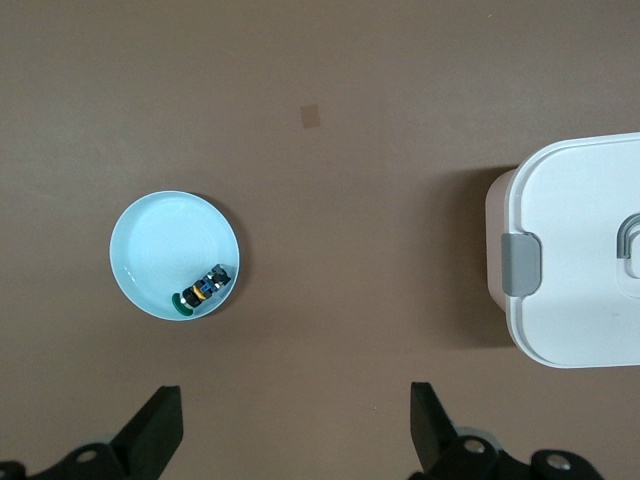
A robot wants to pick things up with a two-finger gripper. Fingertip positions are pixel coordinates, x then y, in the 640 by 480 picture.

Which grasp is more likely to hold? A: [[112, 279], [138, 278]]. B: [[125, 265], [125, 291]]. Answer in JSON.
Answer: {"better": "A", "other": "finger_hits_object"}

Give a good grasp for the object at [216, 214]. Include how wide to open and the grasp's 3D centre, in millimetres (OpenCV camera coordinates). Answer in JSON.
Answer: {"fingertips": [[187, 278], [206, 319]], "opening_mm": 66, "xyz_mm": [-181, 79, 556]}

